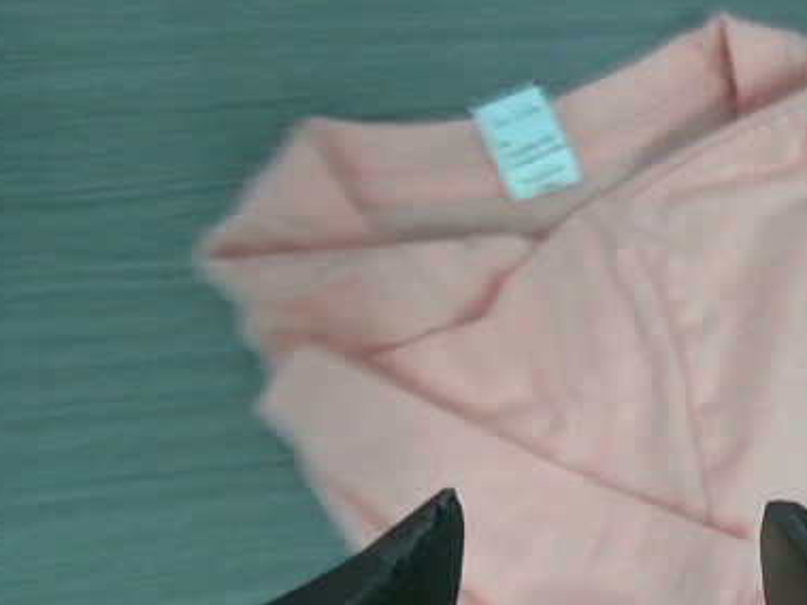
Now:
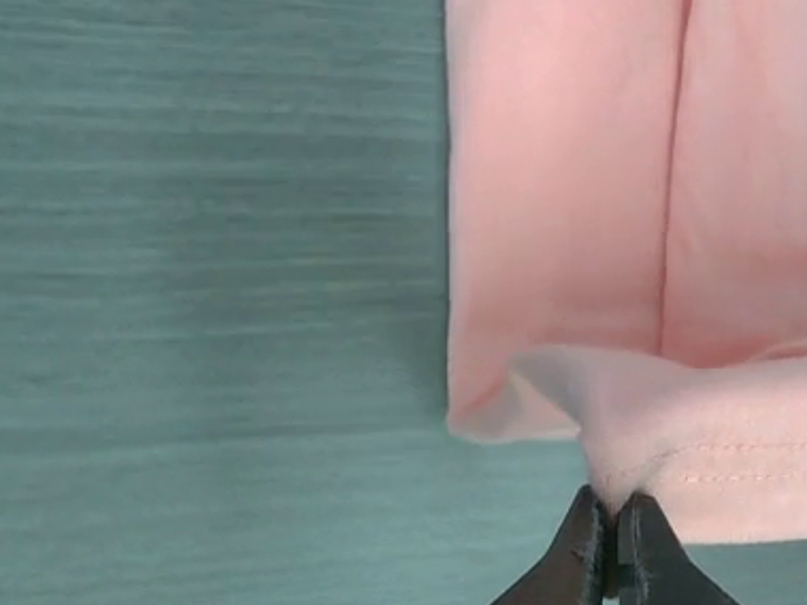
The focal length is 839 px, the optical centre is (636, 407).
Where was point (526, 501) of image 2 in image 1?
out of view
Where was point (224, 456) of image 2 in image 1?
out of view
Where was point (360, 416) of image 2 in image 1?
out of view
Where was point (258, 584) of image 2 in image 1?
out of view
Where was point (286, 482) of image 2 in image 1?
out of view
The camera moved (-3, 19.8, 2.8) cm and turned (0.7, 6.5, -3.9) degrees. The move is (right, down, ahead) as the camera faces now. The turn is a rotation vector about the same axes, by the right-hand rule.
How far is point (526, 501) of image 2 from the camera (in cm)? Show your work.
In image 1: out of view, so can't triangulate
Depth by eye ≈ 29.6 cm
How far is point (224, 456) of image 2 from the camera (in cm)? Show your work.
In image 1: out of view, so can't triangulate
Depth by eye ≈ 26.3 cm
